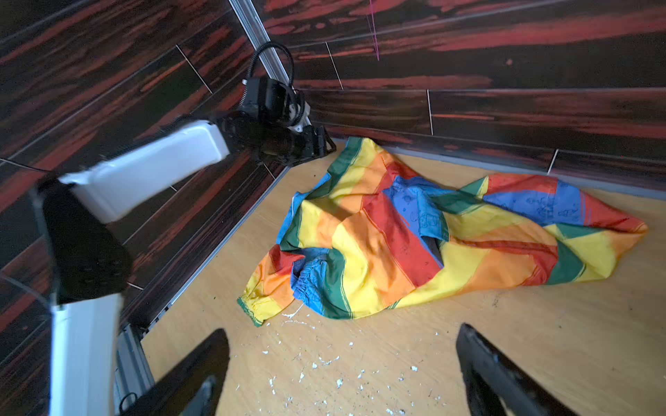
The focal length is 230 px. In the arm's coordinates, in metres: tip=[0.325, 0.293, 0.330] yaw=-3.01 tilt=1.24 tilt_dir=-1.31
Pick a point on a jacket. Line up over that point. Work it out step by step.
Jacket: at (414, 245)
Going straight down, the gripper lands at: (414, 410)
Error right in the picture ≈ 0.051 m
Error up in the picture ≈ 0.192 m
Picture right, in the arm's axes = (cos(yaw), sin(yaw)) = (cos(-3.01), sin(-3.01)) = (-0.991, -0.131)
Picture up, in the arm's axes = (-sin(yaw), cos(yaw)) = (0.131, -0.991)
Move = error right × picture right + error up × picture up = 0.051 × (-0.991, -0.131) + 0.192 × (0.131, -0.991) = (-0.025, -0.197) m
New position = tip + move = (0.325, 0.293) + (-0.025, -0.197) = (0.300, 0.096) m
Length of the move = √((-0.025)² + (-0.197)²) = 0.199 m
Lined up before moving (within 0.02 m)? 0.199 ≥ 0.02, so no
